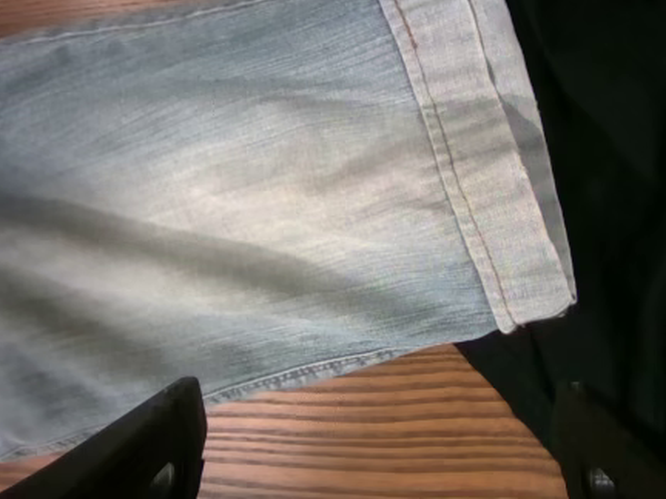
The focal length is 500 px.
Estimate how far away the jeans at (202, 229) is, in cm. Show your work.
Real size ≈ 20.2 cm
Edge pixels: (145, 13), (246, 395)
Size in the image = sqrt((246 - 145)^2 + (395 - 13)^2) = 395 px
Distance = focal length * real size / size in the image = 500 * 20.2 / 395 = 25.6 cm
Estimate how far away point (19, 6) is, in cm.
25.1
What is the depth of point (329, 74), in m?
0.234
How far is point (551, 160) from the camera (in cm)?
21.3
